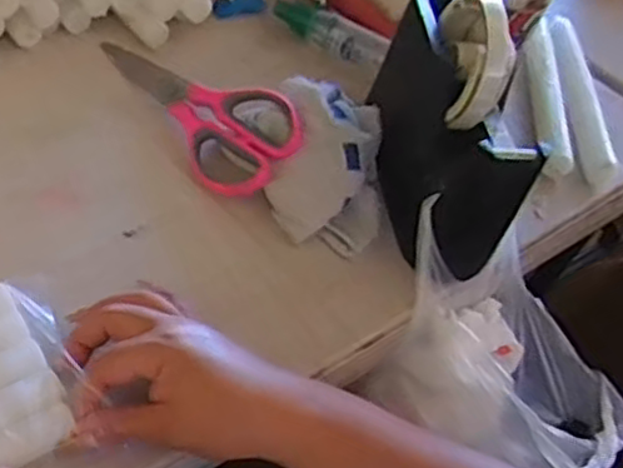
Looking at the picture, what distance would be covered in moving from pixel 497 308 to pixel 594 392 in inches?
3.65

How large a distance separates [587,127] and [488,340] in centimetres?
20.3

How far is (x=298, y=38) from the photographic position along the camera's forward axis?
0.693 m

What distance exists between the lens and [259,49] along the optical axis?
683 mm

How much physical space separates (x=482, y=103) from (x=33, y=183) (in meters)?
0.297

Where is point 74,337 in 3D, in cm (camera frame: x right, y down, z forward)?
(-13.2, 5.7, 41.1)

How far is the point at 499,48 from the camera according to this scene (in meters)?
0.504

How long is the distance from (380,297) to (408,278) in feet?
0.080

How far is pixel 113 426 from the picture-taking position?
1.244ft

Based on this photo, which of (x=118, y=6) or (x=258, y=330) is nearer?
(x=258, y=330)

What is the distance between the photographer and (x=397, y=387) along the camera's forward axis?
53.3 centimetres

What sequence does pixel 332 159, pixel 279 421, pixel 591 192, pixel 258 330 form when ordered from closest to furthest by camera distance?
pixel 279 421 → pixel 258 330 → pixel 332 159 → pixel 591 192

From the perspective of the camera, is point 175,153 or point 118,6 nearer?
point 175,153

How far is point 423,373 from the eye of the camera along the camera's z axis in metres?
0.528

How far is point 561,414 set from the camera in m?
0.601

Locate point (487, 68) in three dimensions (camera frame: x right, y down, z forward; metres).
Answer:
(0.101, -0.097, 0.507)

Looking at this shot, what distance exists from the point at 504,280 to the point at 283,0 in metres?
0.318

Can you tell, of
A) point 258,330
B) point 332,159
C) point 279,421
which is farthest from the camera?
point 332,159

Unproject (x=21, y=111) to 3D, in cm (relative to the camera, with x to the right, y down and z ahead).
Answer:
(-22.0, -9.3, 56.7)

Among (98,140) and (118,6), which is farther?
(118,6)

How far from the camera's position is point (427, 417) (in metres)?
0.535

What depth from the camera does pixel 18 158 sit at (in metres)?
0.533

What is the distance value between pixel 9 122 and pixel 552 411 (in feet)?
1.506
